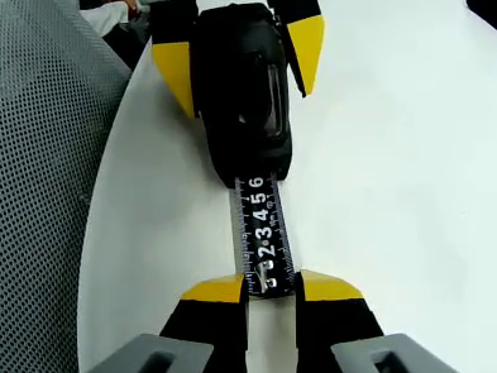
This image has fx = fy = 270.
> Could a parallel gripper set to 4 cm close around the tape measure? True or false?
true
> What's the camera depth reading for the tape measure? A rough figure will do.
roughly 12 cm
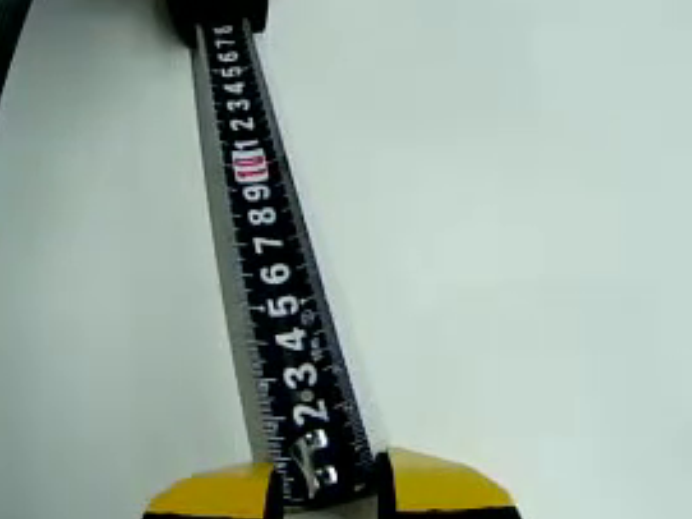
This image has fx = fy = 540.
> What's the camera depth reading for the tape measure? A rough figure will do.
roughly 14 cm
